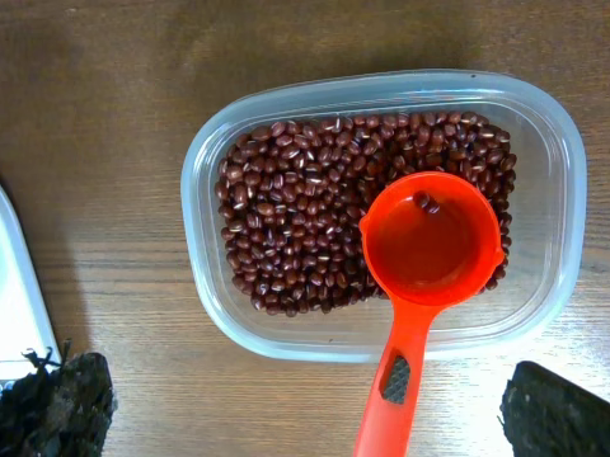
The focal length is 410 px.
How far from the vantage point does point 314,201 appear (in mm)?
190

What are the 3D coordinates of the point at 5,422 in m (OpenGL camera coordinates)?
(-0.047, -0.030, -0.065)

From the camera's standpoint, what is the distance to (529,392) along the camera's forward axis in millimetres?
85

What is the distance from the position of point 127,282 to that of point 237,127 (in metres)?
0.159

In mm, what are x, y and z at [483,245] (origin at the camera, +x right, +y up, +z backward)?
(78, -8, -179)

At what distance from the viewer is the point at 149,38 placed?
0.234 metres

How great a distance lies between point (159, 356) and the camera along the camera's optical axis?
0.286 meters

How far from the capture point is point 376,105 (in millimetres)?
178

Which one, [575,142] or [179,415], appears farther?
[179,415]

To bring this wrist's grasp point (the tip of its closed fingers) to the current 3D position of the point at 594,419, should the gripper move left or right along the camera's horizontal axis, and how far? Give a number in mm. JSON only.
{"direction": "right", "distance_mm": 46}

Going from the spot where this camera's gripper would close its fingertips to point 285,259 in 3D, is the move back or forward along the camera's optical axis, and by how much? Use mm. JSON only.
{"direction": "forward", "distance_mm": 101}

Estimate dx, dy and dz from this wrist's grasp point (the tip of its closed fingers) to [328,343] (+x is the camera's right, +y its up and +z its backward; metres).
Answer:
(0.009, -0.018, -0.092)

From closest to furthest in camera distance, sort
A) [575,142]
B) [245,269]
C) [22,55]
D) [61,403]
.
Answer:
[61,403], [575,142], [245,269], [22,55]

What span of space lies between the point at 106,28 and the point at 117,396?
246mm

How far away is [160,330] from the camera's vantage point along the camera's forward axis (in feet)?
0.921

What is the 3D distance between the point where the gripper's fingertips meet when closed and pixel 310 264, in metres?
0.104

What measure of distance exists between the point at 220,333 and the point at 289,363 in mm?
50

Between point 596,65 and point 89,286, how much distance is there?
1.074 ft

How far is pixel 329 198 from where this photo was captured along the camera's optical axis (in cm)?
19.1

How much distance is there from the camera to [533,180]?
217mm

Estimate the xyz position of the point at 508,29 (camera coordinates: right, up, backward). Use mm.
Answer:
(105, 102, -207)

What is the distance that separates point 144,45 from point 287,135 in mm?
118

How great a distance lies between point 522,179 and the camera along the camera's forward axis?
0.216m

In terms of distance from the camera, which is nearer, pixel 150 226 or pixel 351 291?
pixel 351 291

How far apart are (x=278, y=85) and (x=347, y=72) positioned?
0.038 m

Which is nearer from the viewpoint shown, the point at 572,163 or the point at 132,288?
the point at 572,163

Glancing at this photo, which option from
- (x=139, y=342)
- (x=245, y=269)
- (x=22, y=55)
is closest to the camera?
(x=245, y=269)
